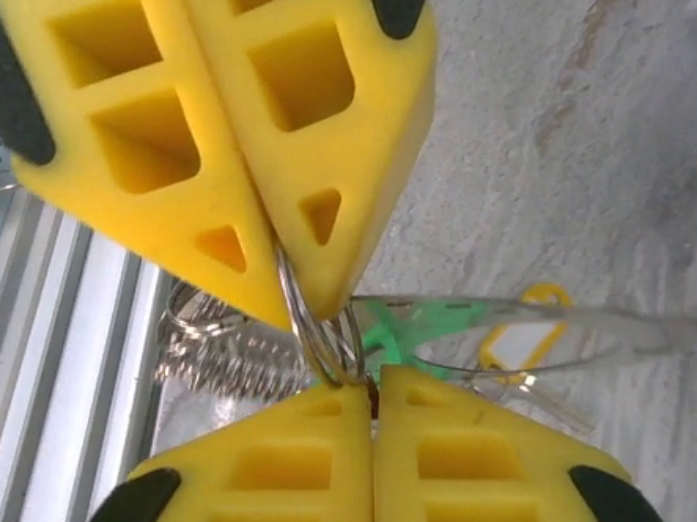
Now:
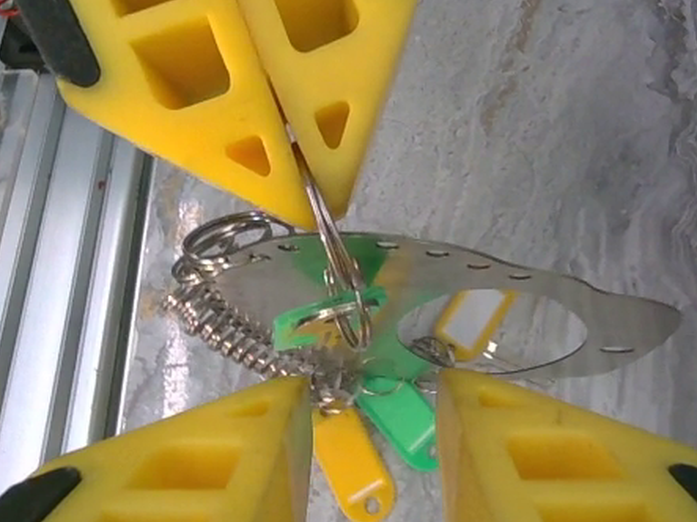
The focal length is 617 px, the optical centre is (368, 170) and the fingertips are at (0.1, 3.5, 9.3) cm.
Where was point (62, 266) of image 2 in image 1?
[110, 271]
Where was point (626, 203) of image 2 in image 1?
[691, 237]
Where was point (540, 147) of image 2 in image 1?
[598, 172]
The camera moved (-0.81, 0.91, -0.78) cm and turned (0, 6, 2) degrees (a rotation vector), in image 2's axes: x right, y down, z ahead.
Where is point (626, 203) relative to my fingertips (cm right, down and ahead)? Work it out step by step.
Same point in image 1: (691, 237)
Lens distortion: small
With the camera's turn undone = (691, 237) rotated by (0, -6, -2) degrees = (615, 224)
Shift in y = 224 - 203 = 21 px
Pixels from centre = 224 - 170 = 54 px
Depth = (focal length × move down - pixels from centre × move ahead) / shift = (617 × 0.91 - 54 × (-0.78)) / 21 = (561.47 - (-42.12)) / 21 = 603.59 / 21 = 28.7 cm
Right of the camera = (x - centre x) × depth / focal length = (626 - 368) × 28.7 / 617 = 12.0 cm
Down from the camera = (y - centre y) × depth / focal length = (203 - 170) × 28.7 / 617 = 1.5 cm
From the fingertips = (right, down, depth) - fingertips = (12.0, 1.5, 28.7) - (0.1, 3.5, 9.3) = (11.9, -2.0, 19.4) cm
Would the fingertips close on that exact spot? no
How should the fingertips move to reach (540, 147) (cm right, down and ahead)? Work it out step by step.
Same point in image 1: (598, 172)
Lens distortion: small
With the camera's turn undone = (598, 172) rotated by (0, -6, -2) degrees = (527, 165)
Shift in y = 165 - 147 = 18 px
Pixels from centre = 165 - 170 = -5 px
Depth = (focal length × move down - pixels from centre × move ahead) / shift = (617 × 0.91 - (-5) × (-0.78)) / 18 = (561.47 - 3.9) / 18 = 557.57 / 18 = 31.0 cm
Right of the camera = (x - centre x) × depth / focal length = (540 - 368) × 31.0 / 617 = 8.6 cm
Down from the camera = (y - centre y) × depth / focal length = (147 - 170) × 31.0 / 617 = -1.2 cm
From the fingertips = (right, down, depth) - fingertips = (8.6, -1.2, 31.0) - (0.1, 3.5, 9.3) = (8.5, -4.7, 21.7) cm
Would the fingertips close on that exact spot? no
